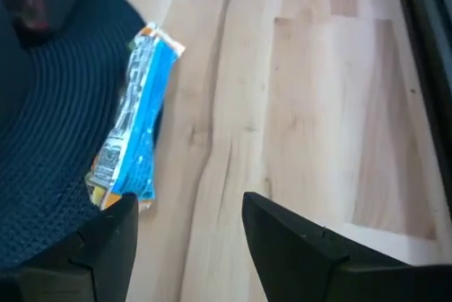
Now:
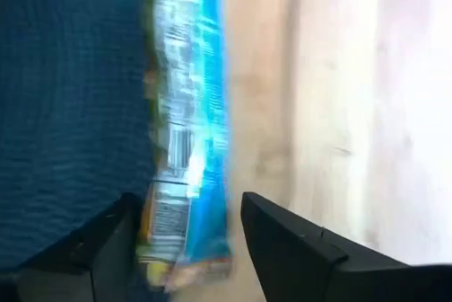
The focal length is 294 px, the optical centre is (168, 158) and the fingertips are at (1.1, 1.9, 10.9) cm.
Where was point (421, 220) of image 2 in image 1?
[302, 169]
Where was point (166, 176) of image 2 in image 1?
[112, 134]
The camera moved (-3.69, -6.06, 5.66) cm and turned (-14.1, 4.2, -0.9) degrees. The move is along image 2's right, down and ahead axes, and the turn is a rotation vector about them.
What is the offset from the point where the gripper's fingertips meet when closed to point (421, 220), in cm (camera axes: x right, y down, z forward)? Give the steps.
Same point in image 1: (302, 169)
Lens distortion: small
Without the rotation = (302, 169) rotated by (14.1, -4.2, 0.9) degrees = (279, 98)
Parallax in x = 279 - 421 = -142 px
Pixels from centre = 279 - 168 = 111 px
Depth = (focal length × move right - pixels from centre × move ahead) / parallax = (294 × (-3.69) - 111 × 5.66) / (-142) = (-1084.86 - 628.26) / (-142) = -1713.12 / (-142) = 12.1 cm
Right of the camera ≈ 10.6 cm
Down from the camera ≈ 2.6 cm
From the fingertips = (right, down, depth) - fingertips = (10.6, 2.6, 12.1) - (1.1, 1.9, 10.9) = (9.5, 0.7, 1.2) cm
Between the fingers? no
